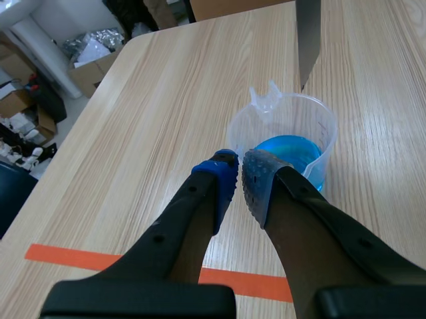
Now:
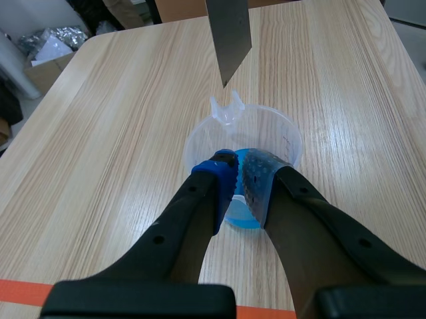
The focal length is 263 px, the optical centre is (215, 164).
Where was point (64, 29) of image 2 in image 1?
[103, 32]
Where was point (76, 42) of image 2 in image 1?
[113, 44]
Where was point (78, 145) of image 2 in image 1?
[126, 135]
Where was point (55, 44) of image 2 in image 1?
[95, 46]
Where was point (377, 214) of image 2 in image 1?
[412, 196]
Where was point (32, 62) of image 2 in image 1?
[75, 64]
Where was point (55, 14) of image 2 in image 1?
[95, 18]
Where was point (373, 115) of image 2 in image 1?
[410, 103]
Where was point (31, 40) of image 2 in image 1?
[74, 43]
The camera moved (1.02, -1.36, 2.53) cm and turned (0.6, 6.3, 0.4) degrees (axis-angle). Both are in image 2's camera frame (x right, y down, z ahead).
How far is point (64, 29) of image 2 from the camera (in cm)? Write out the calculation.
Match in image 1: (103, 32)
Lens distortion: small
Corrected for the turn = (103, 32) rotated by (-0.6, -6.3, -0.4) degrees = (67, 29)
Disparity in x = 67 − 64 = 3 px, too small to triangulate
Depth ≈ 208.4 cm
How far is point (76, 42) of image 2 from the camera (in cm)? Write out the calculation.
Match in image 1: (113, 44)
Lens distortion: small
Corrected for the turn = (113, 44) rotated by (-0.6, -6.3, -0.4) degrees = (78, 42)
Disparity in x = 78 − 76 = 2 px, too small to triangulate
Depth ≈ 203.9 cm
